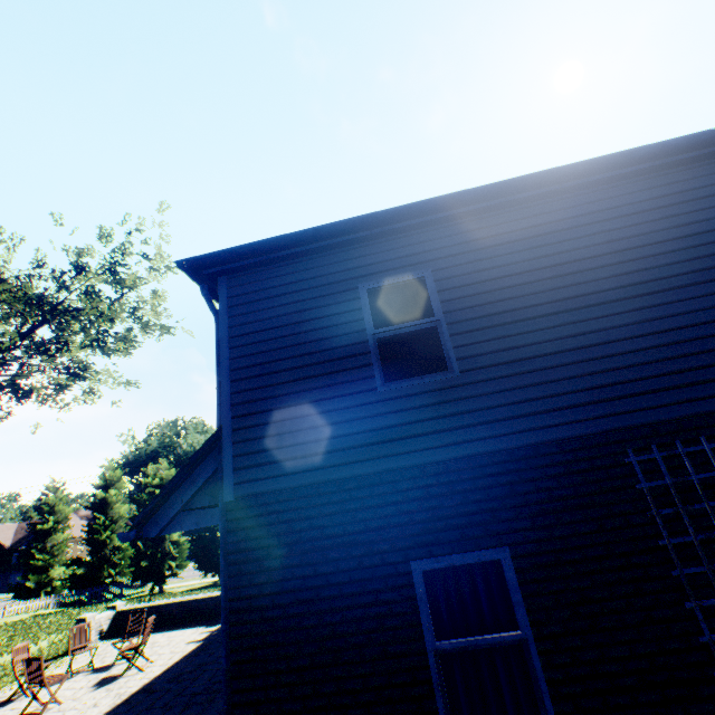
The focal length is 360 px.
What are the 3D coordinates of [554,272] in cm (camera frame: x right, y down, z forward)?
(259, -112, 469)

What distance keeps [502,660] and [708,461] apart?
2.99 m

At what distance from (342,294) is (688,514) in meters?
4.58

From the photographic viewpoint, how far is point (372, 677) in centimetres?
357

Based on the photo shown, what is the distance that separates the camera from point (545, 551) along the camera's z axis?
3.69 metres

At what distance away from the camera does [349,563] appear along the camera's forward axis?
12.9 ft

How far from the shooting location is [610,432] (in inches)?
156

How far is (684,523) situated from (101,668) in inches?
556

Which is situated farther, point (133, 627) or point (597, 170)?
point (133, 627)

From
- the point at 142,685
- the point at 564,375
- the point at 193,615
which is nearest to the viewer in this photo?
the point at 564,375

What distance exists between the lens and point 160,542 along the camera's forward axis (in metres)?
30.1

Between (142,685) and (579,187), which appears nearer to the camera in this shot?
(579,187)

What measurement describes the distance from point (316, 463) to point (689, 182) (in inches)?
243

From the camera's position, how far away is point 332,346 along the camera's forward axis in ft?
15.9

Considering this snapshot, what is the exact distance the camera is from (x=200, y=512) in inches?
216

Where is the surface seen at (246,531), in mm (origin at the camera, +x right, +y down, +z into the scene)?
(-1312, 2050, 4219)

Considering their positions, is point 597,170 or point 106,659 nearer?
point 597,170

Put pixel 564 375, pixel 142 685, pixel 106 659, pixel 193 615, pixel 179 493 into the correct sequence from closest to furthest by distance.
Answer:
pixel 564 375 < pixel 179 493 < pixel 142 685 < pixel 106 659 < pixel 193 615

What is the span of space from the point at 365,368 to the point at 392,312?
309 cm

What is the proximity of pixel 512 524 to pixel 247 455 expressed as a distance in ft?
10.4

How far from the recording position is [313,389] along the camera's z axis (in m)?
4.68

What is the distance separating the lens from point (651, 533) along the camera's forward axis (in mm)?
3600

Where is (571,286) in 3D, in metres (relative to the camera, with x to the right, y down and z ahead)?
(2.75, -0.91, 4.59)
